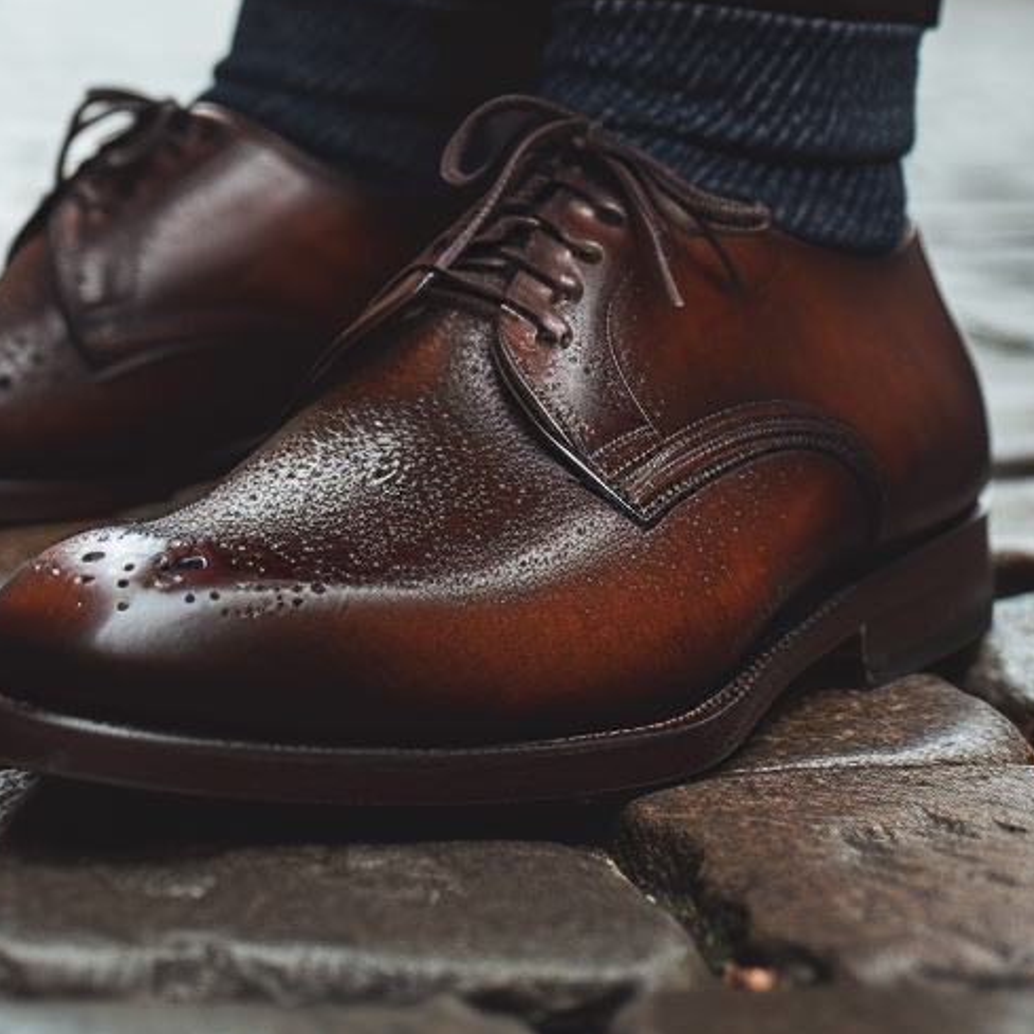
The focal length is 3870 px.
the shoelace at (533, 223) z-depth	99 cm.
